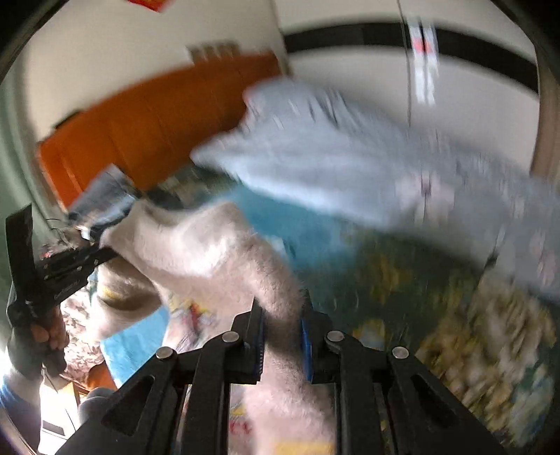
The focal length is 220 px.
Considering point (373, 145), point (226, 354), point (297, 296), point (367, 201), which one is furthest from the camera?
point (373, 145)

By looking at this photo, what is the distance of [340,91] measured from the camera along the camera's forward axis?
91.4 cm

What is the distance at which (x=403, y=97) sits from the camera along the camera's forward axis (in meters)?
1.054

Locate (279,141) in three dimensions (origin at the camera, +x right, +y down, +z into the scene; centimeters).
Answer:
(0.3, -42.9, 85.7)

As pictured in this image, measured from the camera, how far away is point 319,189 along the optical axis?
61.3cm

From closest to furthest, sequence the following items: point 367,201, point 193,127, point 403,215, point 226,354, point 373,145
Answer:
point 226,354 < point 403,215 < point 367,201 < point 373,145 < point 193,127

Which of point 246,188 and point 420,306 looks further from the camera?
point 246,188

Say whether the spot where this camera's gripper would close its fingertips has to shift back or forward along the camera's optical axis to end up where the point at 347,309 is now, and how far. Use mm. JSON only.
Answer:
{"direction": "forward", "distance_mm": 248}

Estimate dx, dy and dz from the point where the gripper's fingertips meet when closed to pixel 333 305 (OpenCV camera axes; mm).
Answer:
(102, 88, 262)

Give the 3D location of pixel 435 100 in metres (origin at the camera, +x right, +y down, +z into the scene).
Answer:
(1.035, -0.926, 0.900)

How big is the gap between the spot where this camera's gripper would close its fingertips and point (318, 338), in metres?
0.052

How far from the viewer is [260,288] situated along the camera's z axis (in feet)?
0.356

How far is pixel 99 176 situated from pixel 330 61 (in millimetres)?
1689

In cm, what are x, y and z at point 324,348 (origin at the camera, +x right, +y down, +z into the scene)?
(1.8, 4.2, 7.5)

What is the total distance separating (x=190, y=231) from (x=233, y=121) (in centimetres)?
134.0

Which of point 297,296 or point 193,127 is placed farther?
point 193,127

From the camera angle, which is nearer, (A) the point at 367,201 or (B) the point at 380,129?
(A) the point at 367,201

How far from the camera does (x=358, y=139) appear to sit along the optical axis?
30.58 inches

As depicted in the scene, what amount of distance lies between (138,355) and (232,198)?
0.588 m

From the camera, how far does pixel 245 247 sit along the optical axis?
11.9 cm

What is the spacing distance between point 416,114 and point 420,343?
4.892 feet

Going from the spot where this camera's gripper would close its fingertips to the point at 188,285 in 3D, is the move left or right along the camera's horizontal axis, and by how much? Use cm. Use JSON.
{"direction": "left", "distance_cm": 6.5}

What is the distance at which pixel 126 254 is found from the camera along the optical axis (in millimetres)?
160

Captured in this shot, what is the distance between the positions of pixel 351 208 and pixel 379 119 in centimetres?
68.5

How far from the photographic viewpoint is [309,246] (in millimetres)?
517

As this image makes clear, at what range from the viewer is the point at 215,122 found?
1.125 metres

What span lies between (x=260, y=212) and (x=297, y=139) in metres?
0.410
